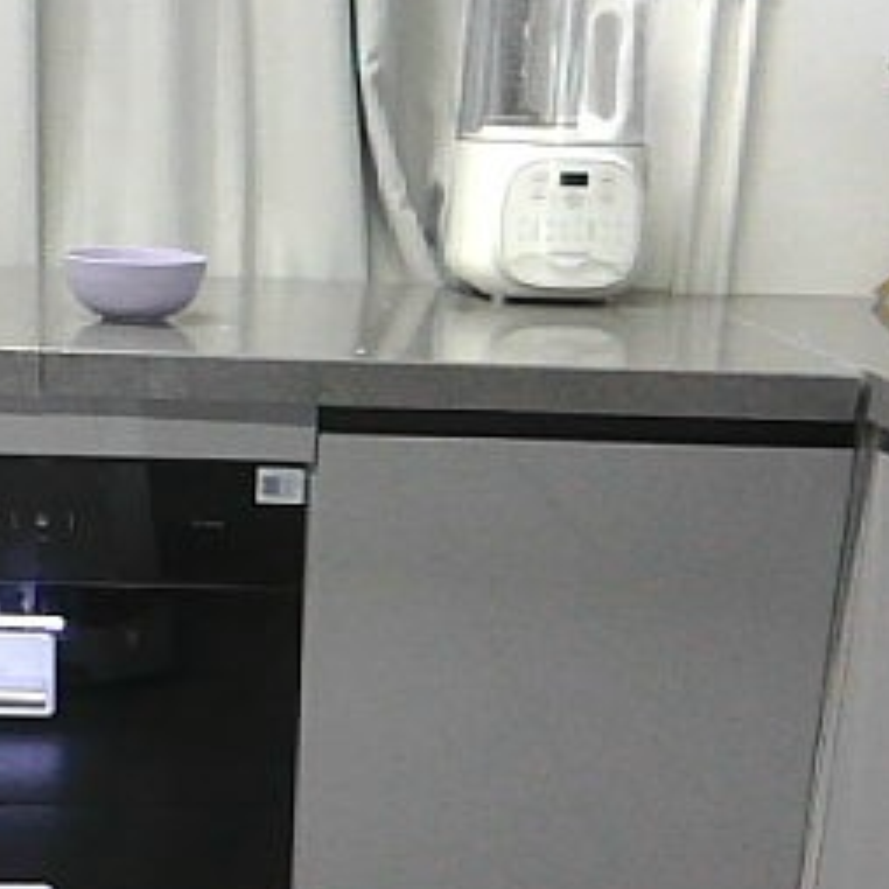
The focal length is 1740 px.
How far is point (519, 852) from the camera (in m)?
1.574
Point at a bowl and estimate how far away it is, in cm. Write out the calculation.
Pixel: (131, 285)
Endpoints: (68, 283), (197, 283)
Size in pixels = 197 - 68 = 129 px
Actual size: about 11.4 cm
Depth = focal length * actual size / size in pixels = 1740 * 11.4 / 129 = 153.8 cm
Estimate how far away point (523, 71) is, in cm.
191.6
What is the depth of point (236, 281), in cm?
195.8
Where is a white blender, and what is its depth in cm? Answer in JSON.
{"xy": [544, 173], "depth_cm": 180.2}
